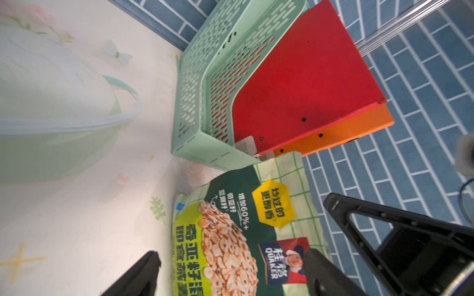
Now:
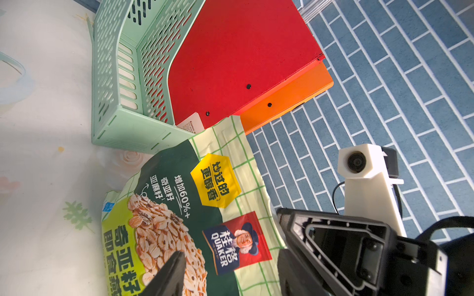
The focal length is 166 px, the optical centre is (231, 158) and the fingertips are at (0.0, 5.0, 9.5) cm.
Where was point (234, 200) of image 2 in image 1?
[289, 223]
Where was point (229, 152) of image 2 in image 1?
[288, 181]
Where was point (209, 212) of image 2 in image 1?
[265, 228]
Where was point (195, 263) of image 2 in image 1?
[248, 269]
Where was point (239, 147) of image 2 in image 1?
[297, 179]
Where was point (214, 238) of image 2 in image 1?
[267, 252]
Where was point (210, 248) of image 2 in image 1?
[264, 260]
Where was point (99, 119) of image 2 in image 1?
[179, 135]
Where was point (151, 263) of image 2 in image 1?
[212, 259]
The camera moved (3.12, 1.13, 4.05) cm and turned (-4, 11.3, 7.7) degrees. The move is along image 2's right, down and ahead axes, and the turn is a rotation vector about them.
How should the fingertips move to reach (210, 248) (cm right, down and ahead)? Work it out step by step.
Match in image 1: (264, 260)
Lens distortion: small
Without the rotation = (264, 260) rotated by (4, -11.3, -7.7) degrees = (242, 240)
Parallax in x = 242 - 210 = 32 px
Pixels from centre = 242 - 231 = 11 px
Depth = (focal length × move right - pixels from centre × move ahead) / parallax = (166 × 3.12 - 11 × 4.05) / 32 = (517.92 - 44.55) / 32 = 473.37 / 32 = 14.8 cm
Right of the camera ≈ -1.8 cm
Down from the camera ≈ 7.5 cm
Offset = (right, down, depth) - fingertips = (-1.8, 7.5, 14.8) - (0.0, 5.0, 9.5) = (-1.8, 2.5, 5.3) cm
If I closed now, would that point be between the fingertips? no
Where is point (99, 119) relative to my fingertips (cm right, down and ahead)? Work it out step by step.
Match in image 1: (179, 135)
Lens distortion: small
Without the rotation = (179, 135) rotated by (4, -11.3, -7.7) degrees = (136, 131)
Parallax in x = 136 - 99 = 37 px
Pixels from centre = 136 - 231 = -95 px
Depth = (focal length × move right - pixels from centre × move ahead) / parallax = (166 × 3.12 - (-95) × 4.05) / 37 = (517.92 - (-384.75)) / 37 = 902.67 / 37 = 24.4 cm
Right of the camera ≈ -19.4 cm
Down from the camera ≈ -5.5 cm
Offset = (right, down, depth) - fingertips = (-19.4, -5.5, 24.4) - (0.0, 5.0, 9.5) = (-19.4, -10.5, 14.9) cm
If I closed now, would that point be between the fingertips? no
